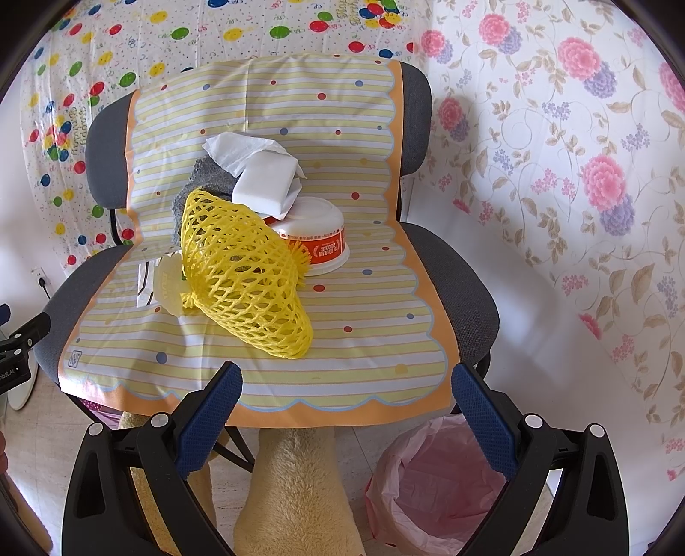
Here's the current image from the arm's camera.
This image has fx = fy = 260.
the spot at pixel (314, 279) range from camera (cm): 37.0
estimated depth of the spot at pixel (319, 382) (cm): 25.9
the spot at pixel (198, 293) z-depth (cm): 22.4
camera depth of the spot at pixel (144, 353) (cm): 24.6
